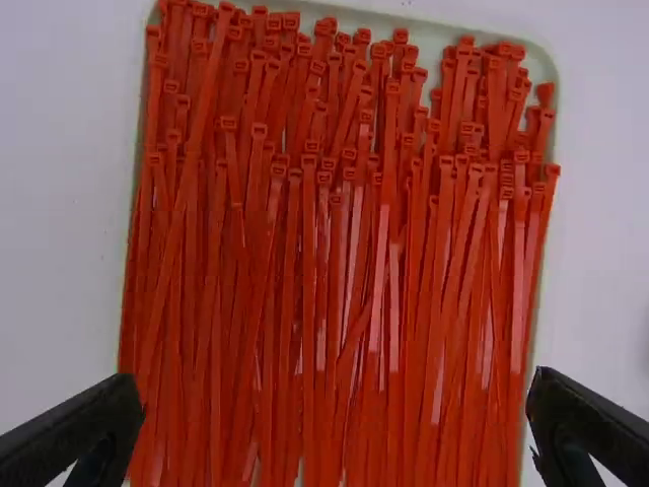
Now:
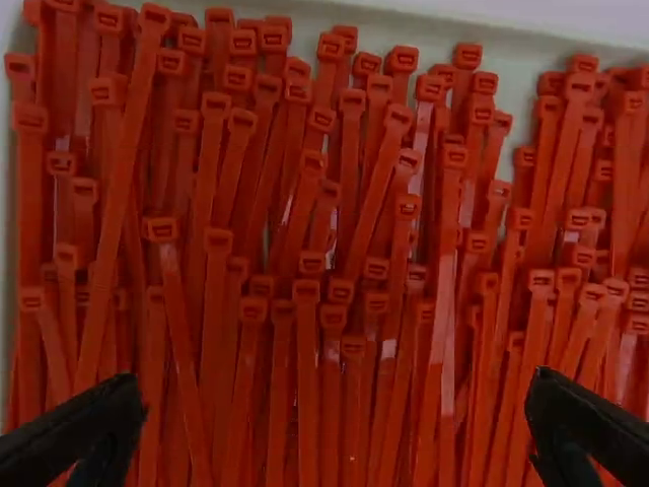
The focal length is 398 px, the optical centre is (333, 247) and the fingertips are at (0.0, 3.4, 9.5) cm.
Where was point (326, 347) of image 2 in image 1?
[319, 196]
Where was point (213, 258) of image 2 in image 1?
[256, 140]
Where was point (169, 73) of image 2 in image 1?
[233, 38]
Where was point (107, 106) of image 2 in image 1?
[201, 54]
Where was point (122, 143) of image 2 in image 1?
[206, 75]
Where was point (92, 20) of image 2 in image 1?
[191, 10]
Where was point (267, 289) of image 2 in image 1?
[286, 160]
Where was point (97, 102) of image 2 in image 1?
[196, 51]
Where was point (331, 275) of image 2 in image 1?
[322, 155]
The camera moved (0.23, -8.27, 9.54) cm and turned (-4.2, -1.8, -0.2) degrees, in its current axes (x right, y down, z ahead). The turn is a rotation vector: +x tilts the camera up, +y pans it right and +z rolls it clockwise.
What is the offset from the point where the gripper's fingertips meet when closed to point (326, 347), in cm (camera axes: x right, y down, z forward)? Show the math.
In image 1: (319, 196)
Lens distortion: small
Corrected for the turn = (319, 196) rotated by (4.2, 1.8, 0.2) degrees = (332, 166)
Parallax in y = 166 - 347 = -181 px
Pixels from centre = 166 - 247 = -81 px
Depth = (focal length * move down - pixels from centre * move ahead) / parallax = (398 * (-8.27) - (-81) * 9.54) / (-181) = (-3291.46 - (-772.74)) / (-181) = -2518.72 / (-181) = 13.9 cm
Right of the camera = (x - centre x) * depth / focal length = (326 - 333) * 13.9 / 398 = -0.2 cm
Down from the camera = (y - centre y) * depth / focal length = (347 - 247) * 13.9 / 398 = 3.5 cm
From the fingertips = (right, down, depth) - fingertips = (-0.2, 3.5, 13.9) - (0.0, 3.4, 9.5) = (-0.2, 0.1, 4.4) cm
If I closed now, would that point be between the fingertips? no
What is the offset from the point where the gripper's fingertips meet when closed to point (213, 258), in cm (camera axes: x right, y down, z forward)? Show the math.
In image 1: (256, 140)
Lens distortion: small
Corrected for the turn = (256, 140) rotated by (4.2, 1.8, 0.2) degrees = (268, 108)
Parallax in y = 108 - 258 = -150 px
Pixels from centre = 108 - 247 = -139 px
Depth = (focal length * move down - pixels from centre * move ahead) / parallax = (398 * (-8.27) - (-139) * 9.54) / (-150) = (-3291.46 - (-1326.06)) / (-150) = -1965.4 / (-150) = 13.1 cm
Right of the camera = (x - centre x) * depth / focal length = (213 - 333) * 13.1 / 398 = -3.9 cm
Down from the camera = (y - centre y) * depth / focal length = (258 - 247) * 13.1 / 398 = 0.4 cm
From the fingertips = (right, down, depth) - fingertips = (-3.9, 0.4, 13.1) - (0.0, 3.4, 9.5) = (-3.9, -3.0, 3.6) cm
If I closed now, would that point be between the fingertips? no
